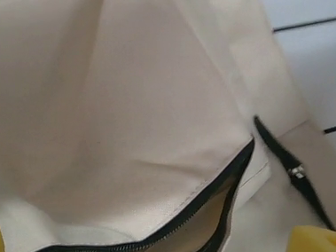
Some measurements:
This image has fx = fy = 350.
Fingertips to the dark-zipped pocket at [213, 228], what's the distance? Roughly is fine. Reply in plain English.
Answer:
About 0.14 m from the dark-zipped pocket at [213, 228].
